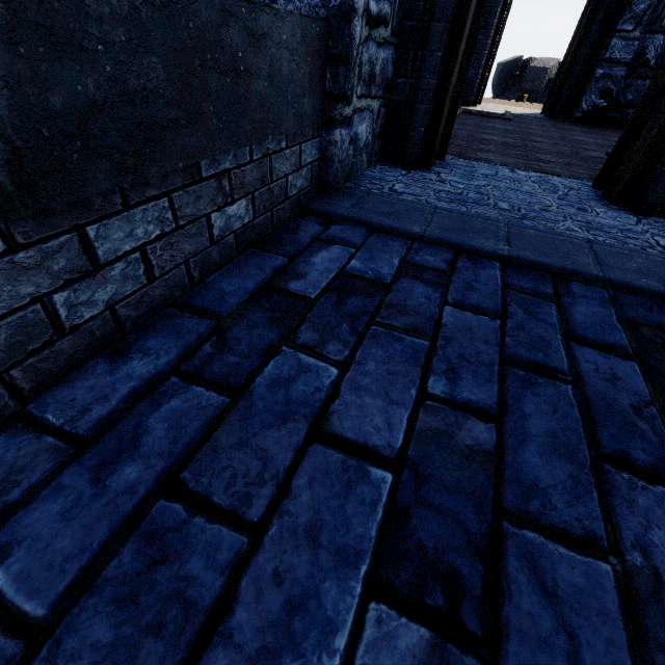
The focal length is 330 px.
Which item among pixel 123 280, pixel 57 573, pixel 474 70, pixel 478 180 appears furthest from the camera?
pixel 474 70

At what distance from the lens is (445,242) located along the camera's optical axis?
2.16 m

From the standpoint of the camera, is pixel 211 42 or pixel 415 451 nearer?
pixel 415 451

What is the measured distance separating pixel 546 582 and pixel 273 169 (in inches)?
82.6

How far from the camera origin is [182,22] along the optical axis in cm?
112

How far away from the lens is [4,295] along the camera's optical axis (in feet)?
2.96

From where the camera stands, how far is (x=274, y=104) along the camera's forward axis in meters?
1.74

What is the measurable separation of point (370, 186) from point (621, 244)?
1.89 meters

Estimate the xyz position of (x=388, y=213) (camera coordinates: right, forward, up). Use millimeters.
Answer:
(400, 2391, 855)

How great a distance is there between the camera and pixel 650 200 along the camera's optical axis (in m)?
2.79

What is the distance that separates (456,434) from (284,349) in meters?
0.69

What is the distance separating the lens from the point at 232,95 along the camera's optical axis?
1.44 m

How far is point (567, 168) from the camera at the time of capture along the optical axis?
404cm

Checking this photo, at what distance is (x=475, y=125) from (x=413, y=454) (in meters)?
7.04

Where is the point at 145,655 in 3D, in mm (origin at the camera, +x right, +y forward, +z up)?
(-359, 641, -622)

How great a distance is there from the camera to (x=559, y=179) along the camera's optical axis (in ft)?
12.0

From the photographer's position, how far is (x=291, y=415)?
1.10 meters

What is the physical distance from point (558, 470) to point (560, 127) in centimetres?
860

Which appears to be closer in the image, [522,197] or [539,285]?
[539,285]

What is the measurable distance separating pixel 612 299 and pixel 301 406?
5.94 ft

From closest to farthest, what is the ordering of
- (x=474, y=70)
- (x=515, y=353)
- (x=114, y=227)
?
(x=114, y=227) < (x=515, y=353) < (x=474, y=70)

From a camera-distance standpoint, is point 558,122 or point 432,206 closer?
point 432,206

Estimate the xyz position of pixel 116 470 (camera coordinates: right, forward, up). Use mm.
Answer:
(-586, 904, -374)
